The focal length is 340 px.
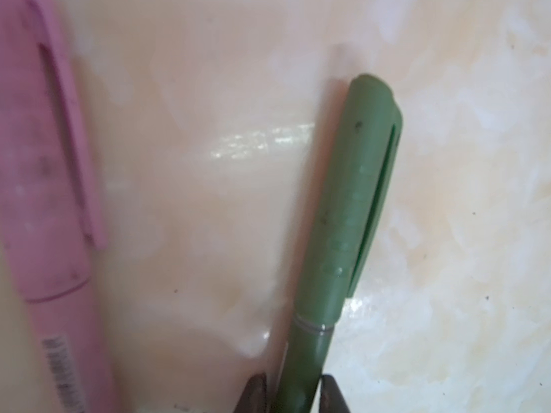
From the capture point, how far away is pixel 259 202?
8.7 centimetres

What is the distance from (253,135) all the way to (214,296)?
4.0cm

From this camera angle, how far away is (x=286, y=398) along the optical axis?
9.2 cm

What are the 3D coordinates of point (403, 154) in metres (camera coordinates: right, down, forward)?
(0.037, -0.014, 0.095)

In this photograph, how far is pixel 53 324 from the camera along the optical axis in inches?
2.76

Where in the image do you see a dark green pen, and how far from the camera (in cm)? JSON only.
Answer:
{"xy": [344, 216], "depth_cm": 8.0}

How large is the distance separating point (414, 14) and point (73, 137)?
0.087 meters

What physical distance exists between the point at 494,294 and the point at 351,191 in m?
0.080

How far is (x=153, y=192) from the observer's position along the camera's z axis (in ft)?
0.261

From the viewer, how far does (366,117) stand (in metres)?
0.076

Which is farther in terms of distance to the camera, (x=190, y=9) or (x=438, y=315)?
(x=438, y=315)

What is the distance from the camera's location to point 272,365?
3.89 inches

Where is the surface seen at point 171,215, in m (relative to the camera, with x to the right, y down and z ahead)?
(-0.025, 0.002, 0.082)

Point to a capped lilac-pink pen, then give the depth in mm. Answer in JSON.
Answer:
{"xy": [28, 164], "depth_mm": 62}

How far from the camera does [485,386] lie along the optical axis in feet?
0.419

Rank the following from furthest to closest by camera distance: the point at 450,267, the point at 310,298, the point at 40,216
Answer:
the point at 450,267, the point at 310,298, the point at 40,216

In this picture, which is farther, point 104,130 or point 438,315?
point 438,315

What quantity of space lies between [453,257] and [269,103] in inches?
3.05

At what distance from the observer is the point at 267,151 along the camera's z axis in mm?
84
